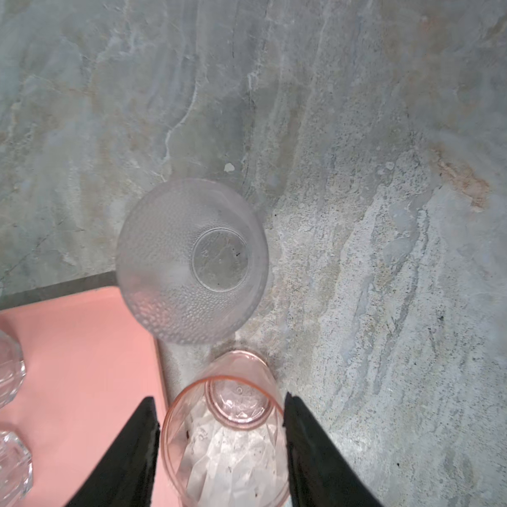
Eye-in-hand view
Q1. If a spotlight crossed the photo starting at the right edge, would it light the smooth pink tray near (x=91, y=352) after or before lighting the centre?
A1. after

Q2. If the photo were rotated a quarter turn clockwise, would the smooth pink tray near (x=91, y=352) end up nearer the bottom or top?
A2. top

